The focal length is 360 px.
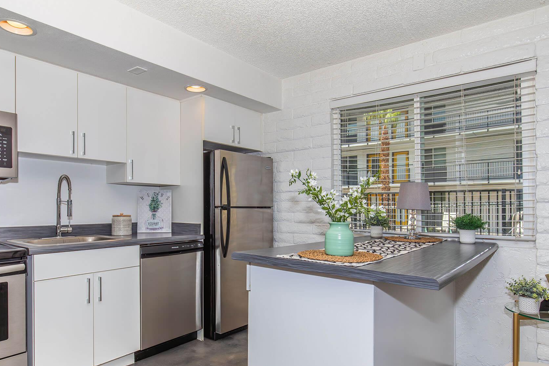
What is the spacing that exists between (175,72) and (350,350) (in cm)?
221

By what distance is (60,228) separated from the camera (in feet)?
8.96

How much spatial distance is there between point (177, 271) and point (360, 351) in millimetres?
1861

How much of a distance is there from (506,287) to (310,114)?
211 centimetres

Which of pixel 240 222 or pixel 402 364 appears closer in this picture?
pixel 402 364

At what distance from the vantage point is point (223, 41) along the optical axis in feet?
9.56

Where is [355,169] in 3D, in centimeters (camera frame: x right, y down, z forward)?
(72, -12, 334)

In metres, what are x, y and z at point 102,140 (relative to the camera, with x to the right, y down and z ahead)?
(-1.33, -0.32, 2.74)

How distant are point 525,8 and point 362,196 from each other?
75.4 inches

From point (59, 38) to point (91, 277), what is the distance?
4.92ft

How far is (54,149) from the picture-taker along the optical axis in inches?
96.7

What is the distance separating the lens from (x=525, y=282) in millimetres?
2162

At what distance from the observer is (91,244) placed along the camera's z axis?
232 cm

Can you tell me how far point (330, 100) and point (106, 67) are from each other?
192 cm

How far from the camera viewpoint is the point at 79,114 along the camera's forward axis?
2613 mm

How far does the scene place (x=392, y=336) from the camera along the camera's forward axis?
154cm

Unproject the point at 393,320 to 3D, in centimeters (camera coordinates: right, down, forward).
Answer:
(50, 59, 155)

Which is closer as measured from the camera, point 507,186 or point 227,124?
point 507,186

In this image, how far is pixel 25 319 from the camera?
1951 millimetres

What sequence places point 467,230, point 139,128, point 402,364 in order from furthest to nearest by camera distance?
point 139,128 > point 467,230 > point 402,364

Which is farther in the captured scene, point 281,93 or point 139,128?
point 281,93

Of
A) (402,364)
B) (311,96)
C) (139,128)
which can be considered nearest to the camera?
(402,364)

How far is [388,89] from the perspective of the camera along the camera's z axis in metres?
3.14
